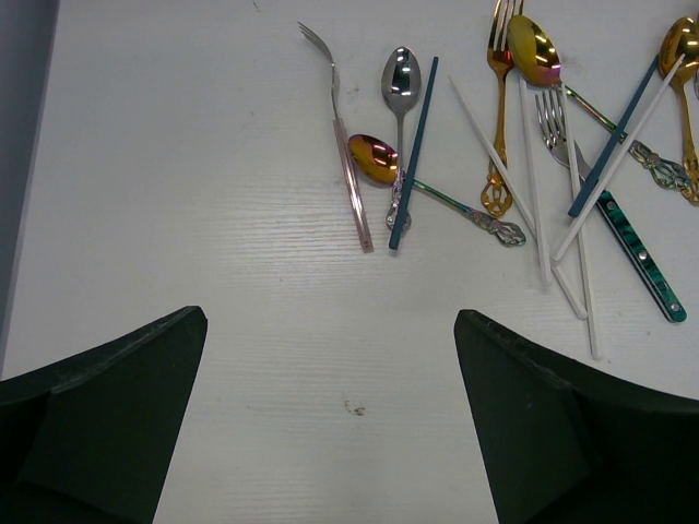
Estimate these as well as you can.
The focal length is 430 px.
remaining fingertip advance to the gold spoon at (x=680, y=40)?

Roughly 29.7 centimetres ahead of the tips.

Please find the distance between the silver spoon at (x=401, y=79) and the gripper's fingertips.

The gap is 28.0 centimetres.

Could you work out how far sideways the hand must move to line up with the gold spoon at (x=680, y=40)?

28.9 centimetres right, approximately.

How much more must the gripper move forward for its fingers to be level with the silver fork at (x=341, y=135)?

Roughly 23.4 centimetres.

